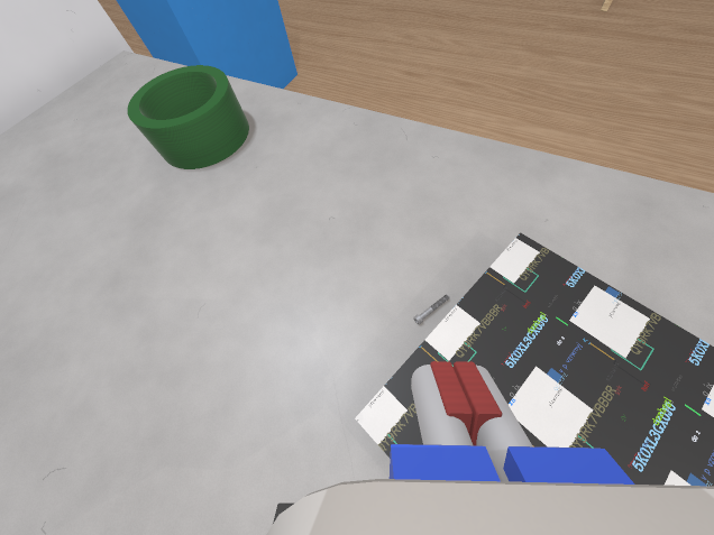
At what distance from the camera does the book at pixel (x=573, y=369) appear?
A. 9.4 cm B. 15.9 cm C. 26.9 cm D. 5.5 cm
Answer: B
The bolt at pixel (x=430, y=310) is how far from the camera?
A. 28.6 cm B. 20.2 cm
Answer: B
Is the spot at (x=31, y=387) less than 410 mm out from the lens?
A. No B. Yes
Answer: B
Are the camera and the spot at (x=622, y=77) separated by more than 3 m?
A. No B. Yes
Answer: A
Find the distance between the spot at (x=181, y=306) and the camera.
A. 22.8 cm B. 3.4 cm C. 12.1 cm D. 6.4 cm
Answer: A
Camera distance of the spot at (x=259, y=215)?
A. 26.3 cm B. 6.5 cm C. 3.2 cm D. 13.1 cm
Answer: A
